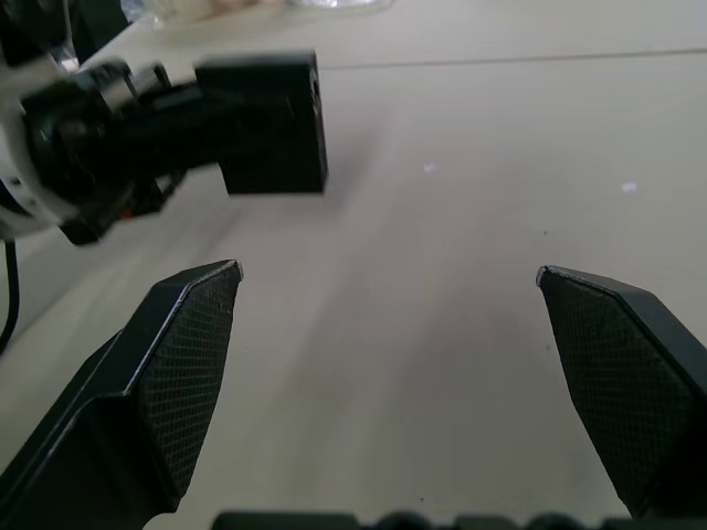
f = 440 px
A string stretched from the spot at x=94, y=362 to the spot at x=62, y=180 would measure 130 millimeters.
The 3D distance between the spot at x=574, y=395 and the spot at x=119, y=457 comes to 83 millimeters.
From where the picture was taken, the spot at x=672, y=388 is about 61 millimeters away.
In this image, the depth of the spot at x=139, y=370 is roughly 61 millimeters.
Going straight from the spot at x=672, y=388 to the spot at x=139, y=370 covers 76 millimeters.
